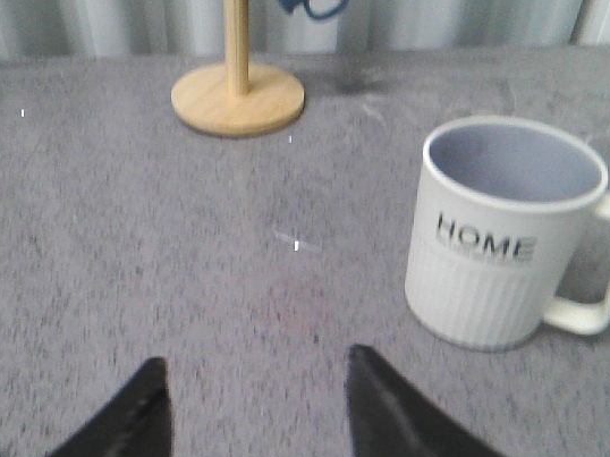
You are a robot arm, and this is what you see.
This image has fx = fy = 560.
Give the true size of the cup along its longest axis.

0.125 m

